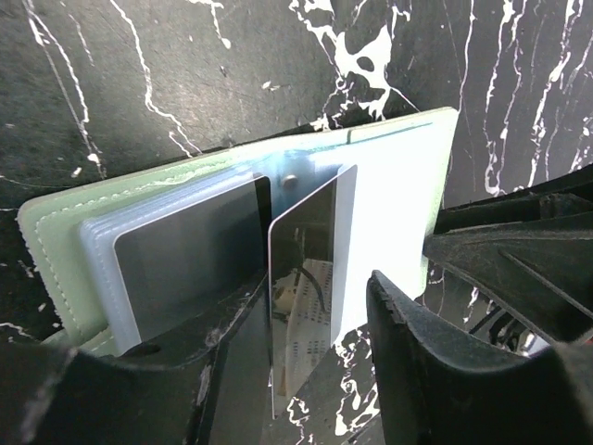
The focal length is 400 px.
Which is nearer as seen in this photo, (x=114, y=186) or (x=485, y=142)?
(x=114, y=186)

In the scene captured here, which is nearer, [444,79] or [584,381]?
[584,381]

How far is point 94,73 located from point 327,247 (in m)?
0.088

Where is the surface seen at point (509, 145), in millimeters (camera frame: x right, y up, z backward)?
(131, 48, -237)

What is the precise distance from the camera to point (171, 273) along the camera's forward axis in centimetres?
11.7

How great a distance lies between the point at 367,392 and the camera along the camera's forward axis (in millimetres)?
259

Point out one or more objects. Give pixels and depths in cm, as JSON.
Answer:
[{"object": "upright card", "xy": [310, 232], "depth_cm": 13.2}, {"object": "card holder", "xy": [395, 177], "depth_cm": 16.4}]

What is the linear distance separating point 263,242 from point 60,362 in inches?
4.01

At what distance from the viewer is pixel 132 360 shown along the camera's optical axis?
0.069 meters

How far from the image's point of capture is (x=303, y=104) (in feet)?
0.452

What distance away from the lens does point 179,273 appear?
4.67 inches

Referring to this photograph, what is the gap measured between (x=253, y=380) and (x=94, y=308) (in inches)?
2.08

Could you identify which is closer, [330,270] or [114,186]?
[114,186]

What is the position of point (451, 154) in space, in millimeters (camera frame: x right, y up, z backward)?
(81, 36, -204)

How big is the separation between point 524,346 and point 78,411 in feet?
1.524

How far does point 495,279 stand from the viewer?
0.610 ft

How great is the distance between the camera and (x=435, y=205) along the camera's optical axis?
0.192 metres

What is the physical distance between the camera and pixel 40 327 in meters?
0.117
